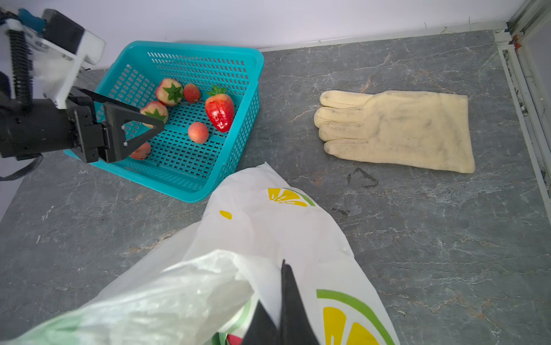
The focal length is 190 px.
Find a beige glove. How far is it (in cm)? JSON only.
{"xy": [400, 127], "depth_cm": 33.4}
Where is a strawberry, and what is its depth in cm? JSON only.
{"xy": [219, 104], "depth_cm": 39.1}
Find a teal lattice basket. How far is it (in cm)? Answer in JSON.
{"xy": [184, 168], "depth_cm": 41.3}
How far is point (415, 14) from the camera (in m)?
0.392
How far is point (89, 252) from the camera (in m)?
0.403
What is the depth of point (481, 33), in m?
0.370
